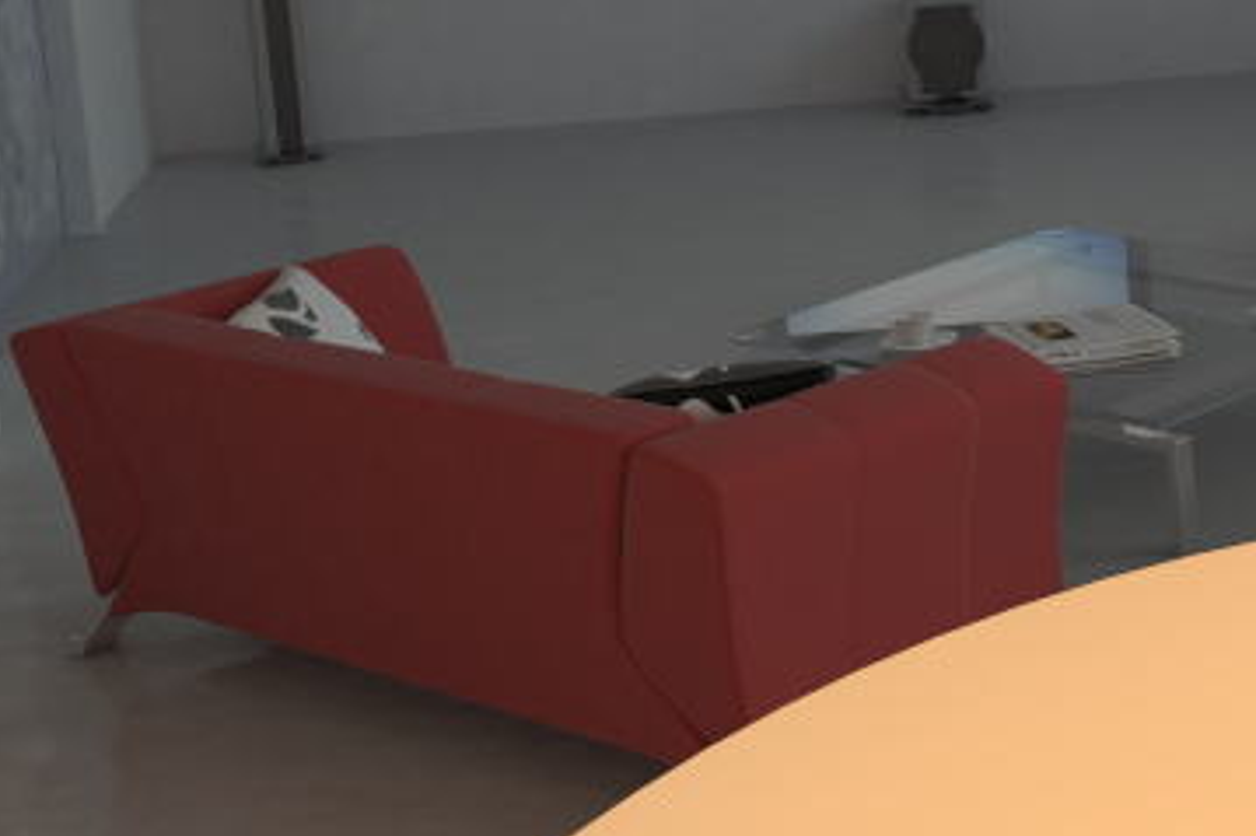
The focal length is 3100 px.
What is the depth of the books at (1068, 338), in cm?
650.8
